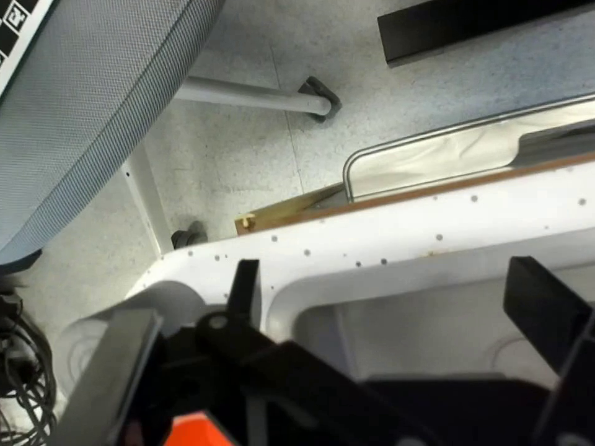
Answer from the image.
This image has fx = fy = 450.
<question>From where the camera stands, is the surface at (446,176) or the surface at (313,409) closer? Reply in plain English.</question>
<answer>Between the surface at (446,176) and the surface at (313,409), the one more in the foreground is the surface at (313,409).</answer>
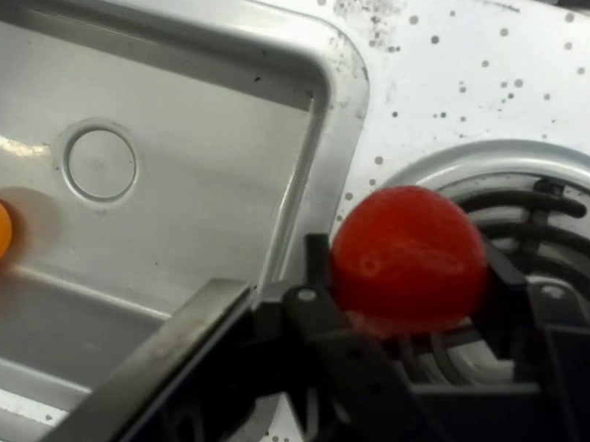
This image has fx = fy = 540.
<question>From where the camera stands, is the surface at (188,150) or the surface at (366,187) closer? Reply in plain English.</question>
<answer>Between the surface at (188,150) and the surface at (366,187), the one more in the foreground is the surface at (366,187).</answer>
